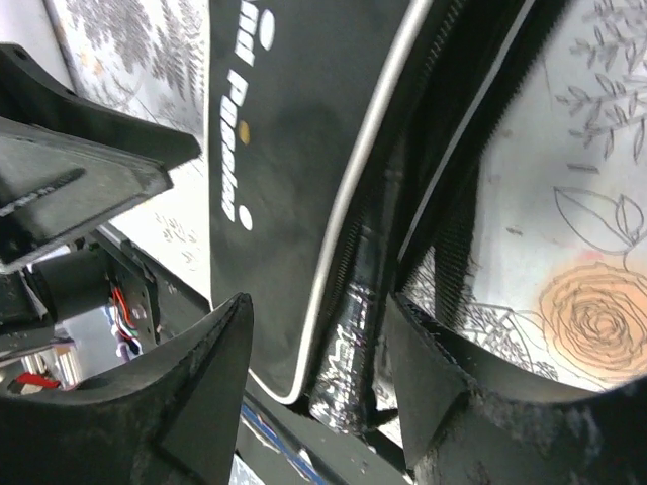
(1) What is the depth separation between the shiny black racket handle @ (x=356, y=327) and the point at (x=343, y=417), the farther of the two? No need to be exact. Don't use digits.
Solution: Twenty-seven millimetres
(2) Estimate the distance that separates the point at (x=116, y=229) and the shiny black racket handle @ (x=356, y=327). No need to be exact. Don't use digits.
Solution: Three hundred thirty-four millimetres
(3) Tell me which of the point at (x=388, y=74) and the point at (x=124, y=336) is more distant from the lens.
Solution: The point at (x=124, y=336)
(4) How far is the point at (x=609, y=25) from where the picture was taken? No need to be exact. Don't use digits.
Solution: One hundred twelve millimetres
(5) Checking: how far is the point at (x=363, y=345) from my camera right now? No need to be exact. Don't use digits.
Solution: One hundred sixty-eight millimetres
